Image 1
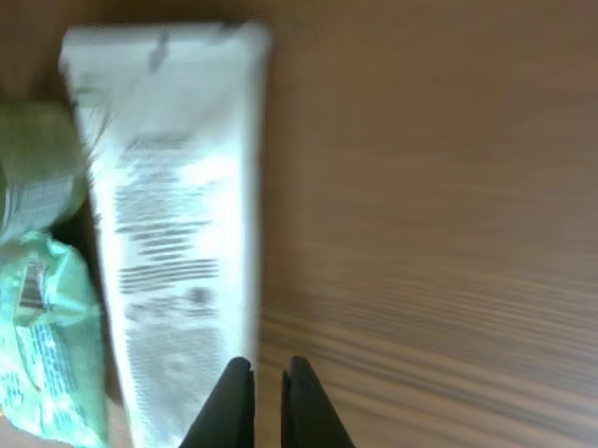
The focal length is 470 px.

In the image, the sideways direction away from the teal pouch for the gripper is right.
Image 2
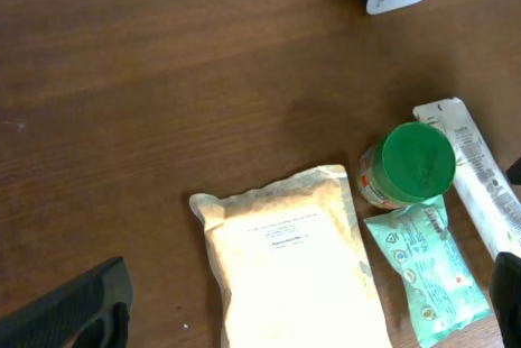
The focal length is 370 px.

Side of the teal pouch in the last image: right.
